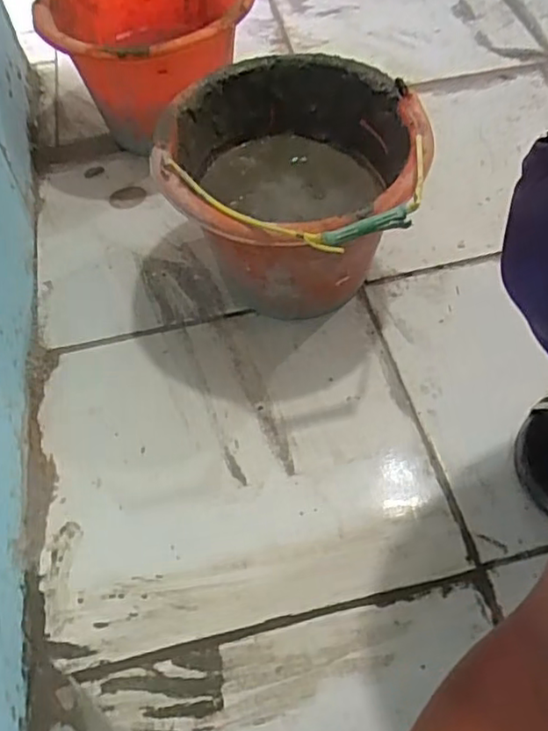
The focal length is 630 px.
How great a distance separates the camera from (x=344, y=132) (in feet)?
2.511

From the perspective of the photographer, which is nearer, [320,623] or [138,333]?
[320,623]

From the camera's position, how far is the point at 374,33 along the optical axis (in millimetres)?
1109

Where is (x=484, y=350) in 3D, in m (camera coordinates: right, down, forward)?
(0.234, -0.017, 0.708)

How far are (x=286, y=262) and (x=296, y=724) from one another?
1.366 feet

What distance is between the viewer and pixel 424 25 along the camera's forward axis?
111.9cm

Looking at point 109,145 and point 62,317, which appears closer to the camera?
point 62,317

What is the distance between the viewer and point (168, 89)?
0.840 metres

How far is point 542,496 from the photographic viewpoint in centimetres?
59.8

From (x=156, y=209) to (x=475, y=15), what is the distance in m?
0.713

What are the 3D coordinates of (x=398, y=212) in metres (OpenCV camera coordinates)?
(0.105, -0.130, 0.537)

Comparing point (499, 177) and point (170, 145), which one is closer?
point (170, 145)

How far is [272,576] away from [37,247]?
21.54 inches

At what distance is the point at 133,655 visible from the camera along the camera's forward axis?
1.818ft

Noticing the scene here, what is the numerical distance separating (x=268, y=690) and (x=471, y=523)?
238 mm

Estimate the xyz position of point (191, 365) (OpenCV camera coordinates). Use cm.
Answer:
(-9.5, -0.1, 72.3)

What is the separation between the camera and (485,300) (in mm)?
742

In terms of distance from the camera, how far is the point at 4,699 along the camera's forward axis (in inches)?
19.75

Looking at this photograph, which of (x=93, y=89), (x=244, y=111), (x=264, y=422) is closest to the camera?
(x=264, y=422)

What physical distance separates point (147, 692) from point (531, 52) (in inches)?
42.94

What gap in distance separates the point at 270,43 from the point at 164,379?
2.428ft

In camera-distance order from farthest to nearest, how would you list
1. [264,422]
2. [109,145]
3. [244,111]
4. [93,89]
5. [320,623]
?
1. [109,145]
2. [93,89]
3. [244,111]
4. [264,422]
5. [320,623]

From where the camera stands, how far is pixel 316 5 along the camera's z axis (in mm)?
1177
